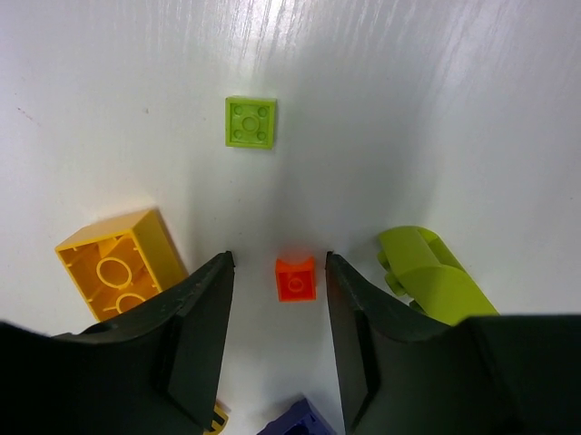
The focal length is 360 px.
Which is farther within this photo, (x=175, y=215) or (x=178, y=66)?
(x=175, y=215)

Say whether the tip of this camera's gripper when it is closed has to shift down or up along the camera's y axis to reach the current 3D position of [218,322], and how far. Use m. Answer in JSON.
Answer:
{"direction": "down", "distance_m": 0.017}

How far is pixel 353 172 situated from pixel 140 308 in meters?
0.086

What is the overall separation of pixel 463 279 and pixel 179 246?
10.9cm

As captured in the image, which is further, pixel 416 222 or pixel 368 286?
pixel 416 222

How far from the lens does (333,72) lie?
121mm

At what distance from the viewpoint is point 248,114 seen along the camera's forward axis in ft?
0.380

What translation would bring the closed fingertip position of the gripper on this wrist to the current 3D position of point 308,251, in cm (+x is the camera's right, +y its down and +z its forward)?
(1.3, -0.5, -0.1)

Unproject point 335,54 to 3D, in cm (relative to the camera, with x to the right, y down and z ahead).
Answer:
(1.4, -5.5, 11.9)

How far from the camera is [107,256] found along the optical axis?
12.8cm

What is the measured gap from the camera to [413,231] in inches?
5.47

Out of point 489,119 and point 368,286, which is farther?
point 489,119

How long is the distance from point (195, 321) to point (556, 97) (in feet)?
0.452

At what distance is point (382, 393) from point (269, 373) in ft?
0.412

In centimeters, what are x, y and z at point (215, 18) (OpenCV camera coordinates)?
(-2.6, -6.5, 11.6)

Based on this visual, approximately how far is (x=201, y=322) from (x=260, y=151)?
64 mm

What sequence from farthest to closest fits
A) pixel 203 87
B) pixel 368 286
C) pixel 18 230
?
1. pixel 18 230
2. pixel 203 87
3. pixel 368 286

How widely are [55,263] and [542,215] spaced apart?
8.03 inches

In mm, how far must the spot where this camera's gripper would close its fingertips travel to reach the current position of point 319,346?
50

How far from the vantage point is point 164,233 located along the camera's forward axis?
14.7 centimetres

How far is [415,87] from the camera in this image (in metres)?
0.122

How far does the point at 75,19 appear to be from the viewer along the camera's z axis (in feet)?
0.385

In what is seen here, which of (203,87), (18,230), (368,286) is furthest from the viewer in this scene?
(18,230)

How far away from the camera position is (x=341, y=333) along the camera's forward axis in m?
0.104

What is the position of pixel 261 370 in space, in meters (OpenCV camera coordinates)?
(-0.016, 0.075, 0.175)

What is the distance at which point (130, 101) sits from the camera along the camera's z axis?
0.127 meters

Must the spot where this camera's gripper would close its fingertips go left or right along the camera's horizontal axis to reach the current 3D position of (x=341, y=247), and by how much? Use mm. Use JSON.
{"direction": "right", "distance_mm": 26}
